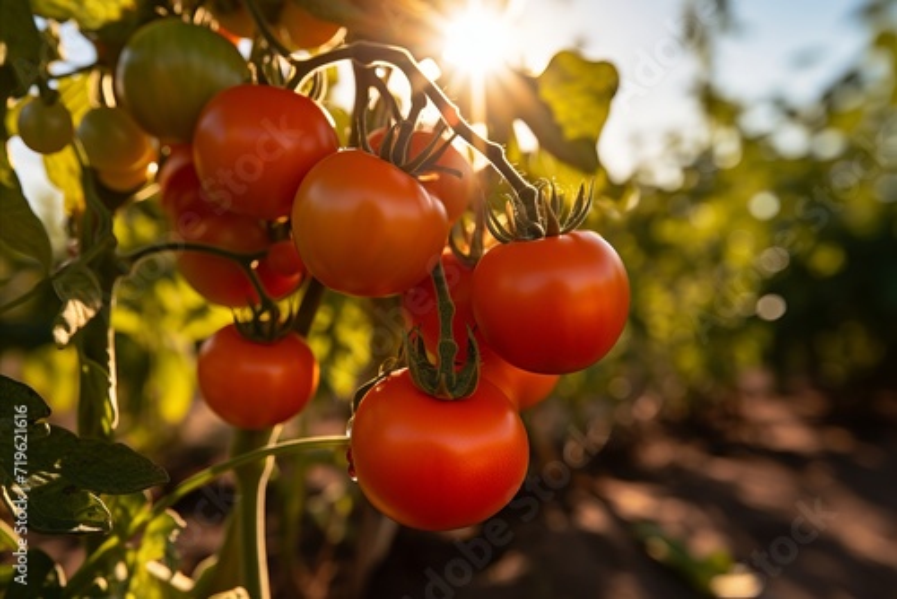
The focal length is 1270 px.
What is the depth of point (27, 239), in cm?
50.4
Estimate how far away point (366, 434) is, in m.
0.468
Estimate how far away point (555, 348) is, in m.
0.476
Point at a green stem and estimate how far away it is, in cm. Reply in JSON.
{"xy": [435, 97], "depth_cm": 47.8}
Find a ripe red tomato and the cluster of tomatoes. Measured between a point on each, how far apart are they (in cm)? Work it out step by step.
Ripe red tomato: pixel (436, 454), depth ~ 46.3 cm
Cluster of tomatoes: pixel (354, 244), depth ~ 46.8 cm
Difference in the image plane ~ 8.3 cm
Depth difference = 46.8 - 46.3 = 0.5 cm
Distance = sqrt(difference in the image plane**2 + depth difference**2) = sqrt(8.3**2 + 0.5**2) = 8.3 cm
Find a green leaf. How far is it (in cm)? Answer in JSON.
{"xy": [578, 97], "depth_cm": 59.3}
